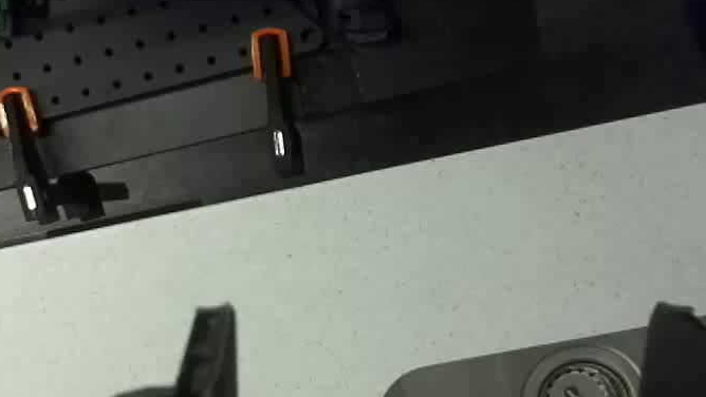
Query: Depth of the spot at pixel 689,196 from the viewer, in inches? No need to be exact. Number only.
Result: 23
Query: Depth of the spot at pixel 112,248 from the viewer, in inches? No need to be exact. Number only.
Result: 23
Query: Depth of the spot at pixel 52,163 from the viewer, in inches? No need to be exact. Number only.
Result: 23
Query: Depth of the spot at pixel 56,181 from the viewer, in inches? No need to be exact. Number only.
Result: 23
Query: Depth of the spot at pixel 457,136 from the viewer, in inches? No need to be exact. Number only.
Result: 55
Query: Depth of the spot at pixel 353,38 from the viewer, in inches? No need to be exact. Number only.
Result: 22
